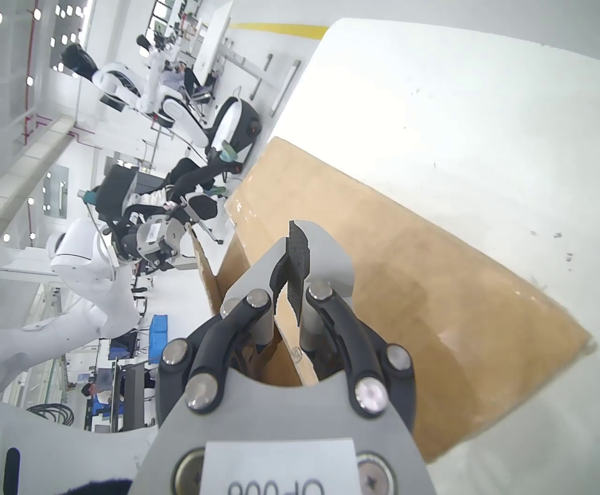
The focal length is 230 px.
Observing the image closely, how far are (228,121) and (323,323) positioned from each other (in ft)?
7.448

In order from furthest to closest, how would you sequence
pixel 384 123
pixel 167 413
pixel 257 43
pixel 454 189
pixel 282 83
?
pixel 257 43
pixel 282 83
pixel 384 123
pixel 454 189
pixel 167 413

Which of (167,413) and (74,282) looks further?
(74,282)

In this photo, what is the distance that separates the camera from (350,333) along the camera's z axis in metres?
0.071

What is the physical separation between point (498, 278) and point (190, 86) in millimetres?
4145

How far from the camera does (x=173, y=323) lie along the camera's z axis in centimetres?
323.6

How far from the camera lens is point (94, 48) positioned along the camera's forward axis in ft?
14.702

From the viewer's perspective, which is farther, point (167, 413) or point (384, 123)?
point (384, 123)

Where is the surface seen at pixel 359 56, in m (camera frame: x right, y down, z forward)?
(0.123, -0.333, 0.398)

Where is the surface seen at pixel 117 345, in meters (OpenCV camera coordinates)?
(-2.988, 1.833, 3.691)

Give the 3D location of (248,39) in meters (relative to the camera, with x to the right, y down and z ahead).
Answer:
(-0.591, -2.625, 2.846)

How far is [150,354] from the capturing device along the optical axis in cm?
308.3

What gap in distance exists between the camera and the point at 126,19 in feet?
14.425

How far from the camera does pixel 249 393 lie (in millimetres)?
56

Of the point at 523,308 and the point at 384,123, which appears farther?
the point at 384,123

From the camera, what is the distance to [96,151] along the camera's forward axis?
5.268m

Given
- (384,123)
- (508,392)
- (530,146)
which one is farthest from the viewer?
(384,123)

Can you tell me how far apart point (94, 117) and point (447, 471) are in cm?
736.5

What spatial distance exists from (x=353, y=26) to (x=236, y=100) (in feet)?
6.068

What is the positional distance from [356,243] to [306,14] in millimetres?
2530

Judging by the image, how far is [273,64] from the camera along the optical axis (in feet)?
6.989

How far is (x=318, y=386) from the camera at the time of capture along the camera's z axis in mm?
59

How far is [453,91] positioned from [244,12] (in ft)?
14.786
